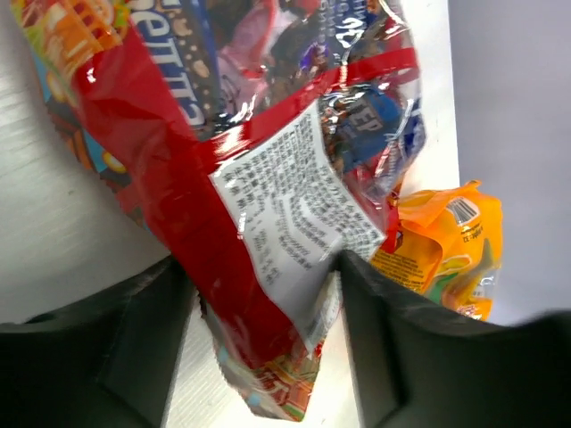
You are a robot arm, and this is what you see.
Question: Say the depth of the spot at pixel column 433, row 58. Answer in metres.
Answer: 0.35

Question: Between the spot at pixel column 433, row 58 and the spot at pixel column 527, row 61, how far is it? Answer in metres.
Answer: 0.13

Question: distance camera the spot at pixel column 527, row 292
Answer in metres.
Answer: 0.55

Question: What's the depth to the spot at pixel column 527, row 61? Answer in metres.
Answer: 0.39

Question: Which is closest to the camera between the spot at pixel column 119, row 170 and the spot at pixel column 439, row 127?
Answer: spot at pixel column 119, row 170

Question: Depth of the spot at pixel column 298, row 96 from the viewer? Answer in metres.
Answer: 0.12

